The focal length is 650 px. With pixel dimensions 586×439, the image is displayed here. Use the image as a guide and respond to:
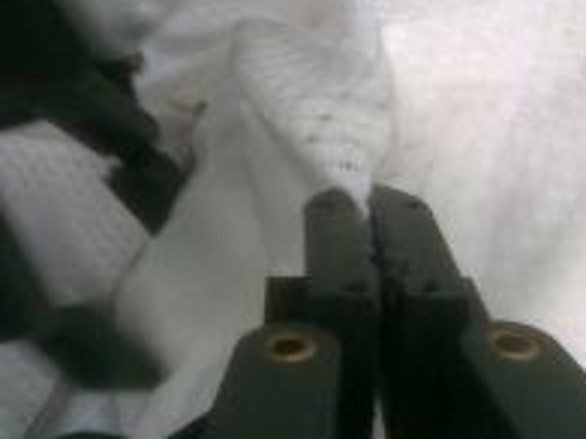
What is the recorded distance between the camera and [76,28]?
0.106m

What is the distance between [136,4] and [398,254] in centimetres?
5.8

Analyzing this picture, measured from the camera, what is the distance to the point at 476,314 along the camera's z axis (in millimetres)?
81

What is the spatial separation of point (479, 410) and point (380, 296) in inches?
1.00

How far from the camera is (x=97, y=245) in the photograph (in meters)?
0.234

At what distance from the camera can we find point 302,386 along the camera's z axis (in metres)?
0.066

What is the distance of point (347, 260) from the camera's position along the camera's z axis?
89 millimetres

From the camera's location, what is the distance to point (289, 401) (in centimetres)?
6.4

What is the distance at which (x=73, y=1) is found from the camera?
0.100 metres

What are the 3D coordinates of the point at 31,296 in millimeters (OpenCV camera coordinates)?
(-57, 17, 143)

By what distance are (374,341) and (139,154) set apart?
140 millimetres

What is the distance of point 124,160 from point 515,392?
16.5 centimetres

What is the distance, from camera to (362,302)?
8.1cm

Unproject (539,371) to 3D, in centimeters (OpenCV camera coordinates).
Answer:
(2.5, 1.5, 6.7)

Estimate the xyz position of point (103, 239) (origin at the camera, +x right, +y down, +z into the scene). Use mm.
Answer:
(-68, 7, 236)

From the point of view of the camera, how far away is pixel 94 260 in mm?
232
